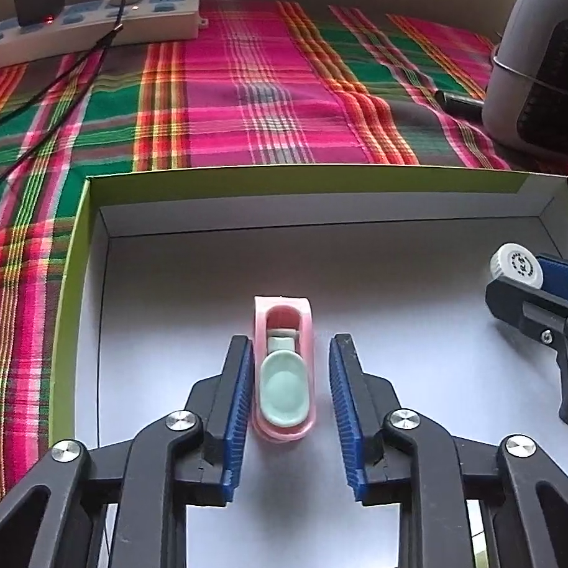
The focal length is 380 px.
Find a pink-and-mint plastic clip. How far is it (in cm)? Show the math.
Location: (281, 338)
Edges: (255, 369), (313, 370)
Span in pixels = √((313 - 255)² + (370 - 369)²) = 58 px
Actual span ≈ 1.7 cm
Distance = focal length · actual span / span in pixels = 380 · 1.7 / 58 = 11.1 cm
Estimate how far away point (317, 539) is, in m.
0.095
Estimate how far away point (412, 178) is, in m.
0.158
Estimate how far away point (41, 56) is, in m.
0.249
